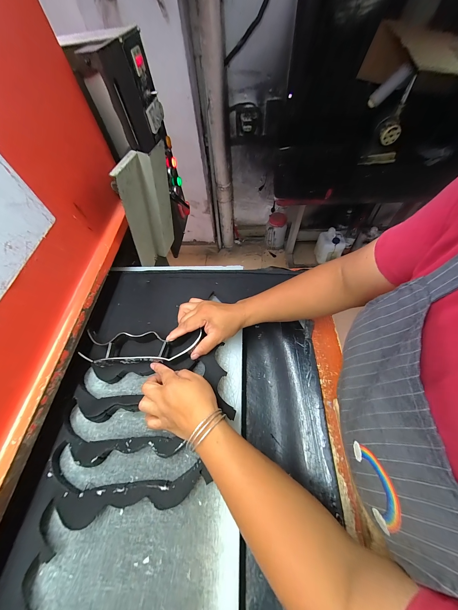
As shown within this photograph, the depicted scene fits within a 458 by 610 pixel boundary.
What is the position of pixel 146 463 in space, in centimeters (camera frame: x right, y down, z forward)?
(-12.8, 24.4, 33.7)

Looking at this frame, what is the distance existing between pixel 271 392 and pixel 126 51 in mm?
749

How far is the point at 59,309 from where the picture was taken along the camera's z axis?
0.355 metres

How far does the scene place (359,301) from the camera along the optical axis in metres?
0.378

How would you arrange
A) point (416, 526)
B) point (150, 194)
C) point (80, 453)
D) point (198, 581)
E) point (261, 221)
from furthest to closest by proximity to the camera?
point (261, 221), point (150, 194), point (80, 453), point (198, 581), point (416, 526)

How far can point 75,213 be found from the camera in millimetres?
405

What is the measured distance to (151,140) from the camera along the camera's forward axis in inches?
22.27

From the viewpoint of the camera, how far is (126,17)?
2.727 ft

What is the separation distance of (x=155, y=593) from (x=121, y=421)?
20.9cm

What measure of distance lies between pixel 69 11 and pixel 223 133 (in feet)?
2.489

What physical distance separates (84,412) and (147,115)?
672mm

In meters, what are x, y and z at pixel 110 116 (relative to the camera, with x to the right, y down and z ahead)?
(-0.292, -0.465, 0.538)

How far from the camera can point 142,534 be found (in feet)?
0.967

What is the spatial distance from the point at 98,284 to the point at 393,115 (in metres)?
1.512

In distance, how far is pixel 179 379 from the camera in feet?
1.099

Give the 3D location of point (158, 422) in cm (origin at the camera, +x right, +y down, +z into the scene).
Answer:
(-10.8, 18.0, 33.5)

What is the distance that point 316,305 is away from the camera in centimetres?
39.7

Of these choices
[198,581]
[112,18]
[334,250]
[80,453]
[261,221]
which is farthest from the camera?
[261,221]

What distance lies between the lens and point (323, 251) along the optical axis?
1683 mm

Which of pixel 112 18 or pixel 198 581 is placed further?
pixel 112 18

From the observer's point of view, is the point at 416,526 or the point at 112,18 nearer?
the point at 416,526

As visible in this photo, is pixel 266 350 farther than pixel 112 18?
No

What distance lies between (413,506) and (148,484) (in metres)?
0.307
